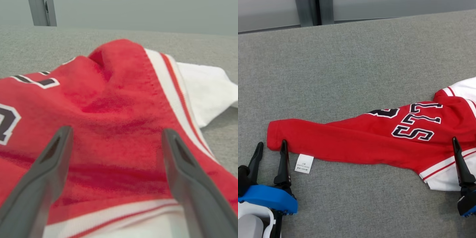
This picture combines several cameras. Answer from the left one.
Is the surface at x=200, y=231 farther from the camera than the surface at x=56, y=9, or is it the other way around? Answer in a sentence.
The surface at x=56, y=9 is deeper.

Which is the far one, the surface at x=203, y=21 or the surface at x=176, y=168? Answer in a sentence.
The surface at x=203, y=21 is the farther one.

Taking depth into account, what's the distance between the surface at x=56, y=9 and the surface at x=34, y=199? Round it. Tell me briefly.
Estimated: 61 centimetres.

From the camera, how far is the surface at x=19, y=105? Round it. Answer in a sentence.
The camera is 13 centimetres from the surface at x=19, y=105.

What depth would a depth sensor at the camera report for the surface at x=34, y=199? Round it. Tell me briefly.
Depth: 7 centimetres.

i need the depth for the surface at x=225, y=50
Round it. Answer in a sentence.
Its depth is about 28 centimetres.

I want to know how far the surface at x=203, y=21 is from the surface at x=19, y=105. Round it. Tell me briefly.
Straight line: 57 centimetres.

